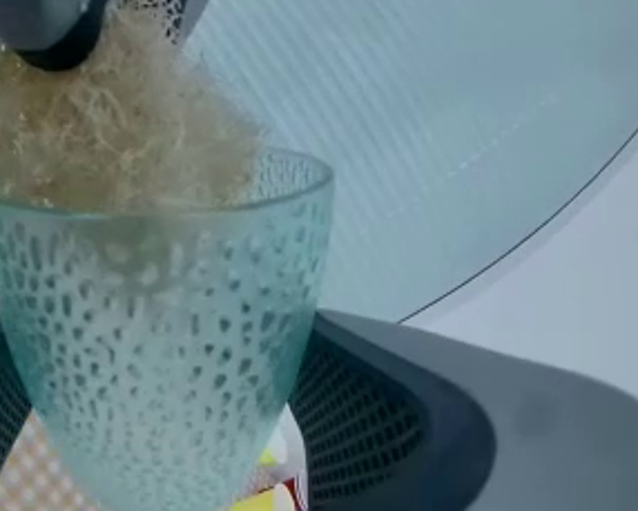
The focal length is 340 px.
the spot at pixel (398, 74) observed depth: 47.6 centimeters.
depth at the spot at pixel (197, 331): 6.1 centimeters.
the spot at pixel (340, 362) to the spot at pixel (108, 244) straight line: 5.6 centimeters.
the spot at pixel (346, 226) depth from viewpoint: 55.1 centimeters.
the spot at pixel (322, 338) depth estimate: 8.5 centimeters.
the spot at pixel (398, 74) to the spot at pixel (197, 331) straight line: 51.7 centimeters.
